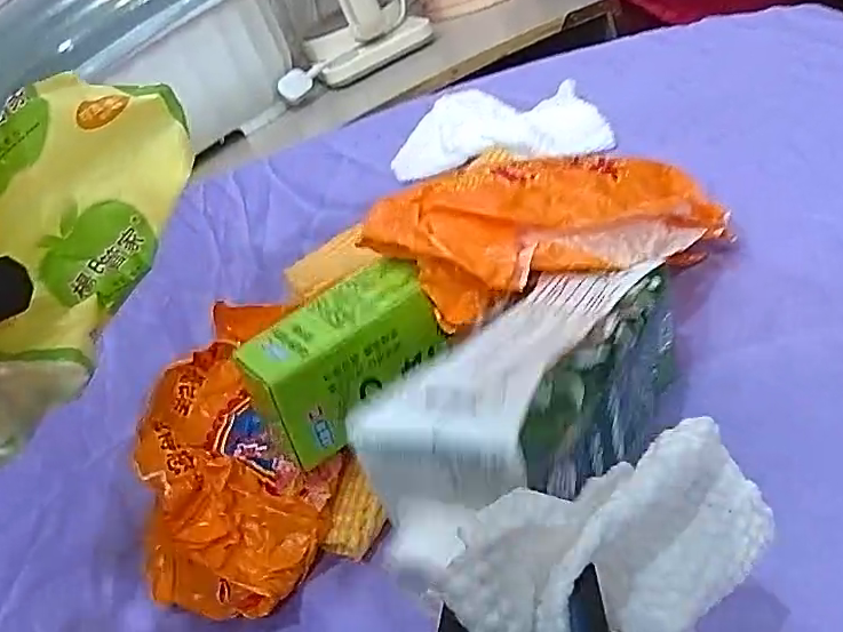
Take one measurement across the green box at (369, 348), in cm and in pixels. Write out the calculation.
Physical size ≈ 6.5 cm
Edge pixels: (258, 413), (434, 311)
Apparent size = √((434 − 258)² + (413 − 311)²) = 203 px
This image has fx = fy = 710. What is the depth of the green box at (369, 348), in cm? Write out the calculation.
Depth = focal length × physical size ÷ apparent size = 710 × 6.5 ÷ 203 = 22.7 cm
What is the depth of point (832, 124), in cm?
33.1
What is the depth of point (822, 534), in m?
0.19
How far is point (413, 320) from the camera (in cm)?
22.5
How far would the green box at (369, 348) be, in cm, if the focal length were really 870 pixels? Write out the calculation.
Depth = focal length × physical size ÷ apparent size = 870 × 6.5 ÷ 203 = 27.9 cm
